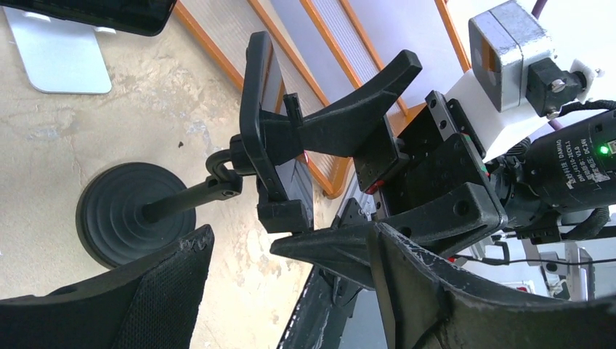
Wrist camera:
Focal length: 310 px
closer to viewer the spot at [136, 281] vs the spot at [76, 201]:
the spot at [136, 281]
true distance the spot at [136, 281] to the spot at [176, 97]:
354 mm
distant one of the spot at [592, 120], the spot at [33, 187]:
the spot at [33, 187]
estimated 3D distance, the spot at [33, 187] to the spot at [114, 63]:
156 mm
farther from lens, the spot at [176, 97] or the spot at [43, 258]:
the spot at [176, 97]
